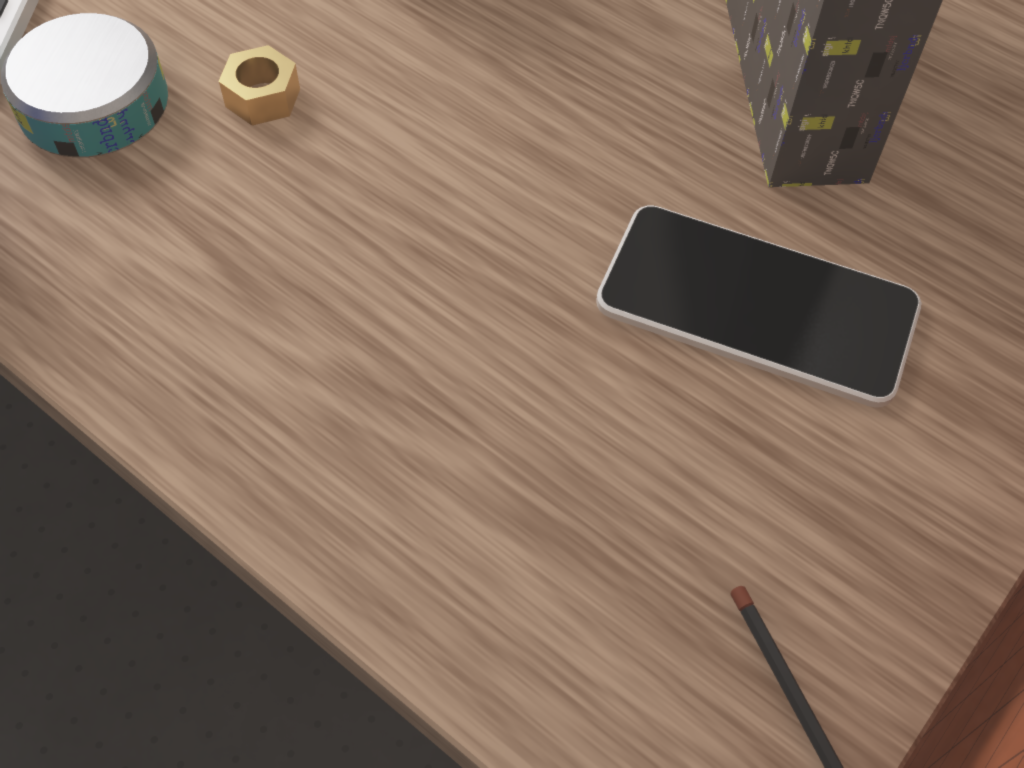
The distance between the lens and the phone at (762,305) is 615 mm.
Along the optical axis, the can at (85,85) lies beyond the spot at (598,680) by 134 mm.
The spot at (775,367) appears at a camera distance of 597 mm.
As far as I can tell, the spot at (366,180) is 666 mm from the camera.
